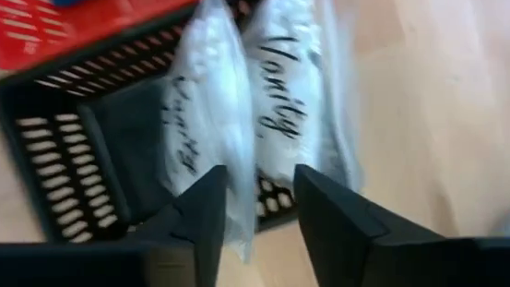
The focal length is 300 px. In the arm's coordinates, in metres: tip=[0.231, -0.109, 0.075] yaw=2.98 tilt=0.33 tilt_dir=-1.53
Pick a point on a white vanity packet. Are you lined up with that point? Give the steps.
White vanity packet: pixel (248, 113)
Where the gripper would land: (265, 174)
Error right in the picture ~ -0.007 m
Error up in the picture ~ 0.025 m
Picture right, in the arm's axes = (cos(yaw), sin(yaw)) = (cos(2.98), sin(2.98)) = (-0.987, 0.161)
Picture up, in the arm's axes = (-sin(yaw), cos(yaw)) = (-0.161, -0.987)
Move = error right * picture right + error up * picture up = -0.007 * (-0.987, 0.161) + 0.025 * (-0.161, -0.987) = (0.003, -0.026) m
Target = tip + move = (0.231, -0.109) + (0.003, -0.026) = (0.234, -0.135) m
Distance to move = sqrt(0.003**2 + (-0.026)**2) = 0.026 m
Lined up (within 0.02 m)? 0.026 >= 0.02, so no
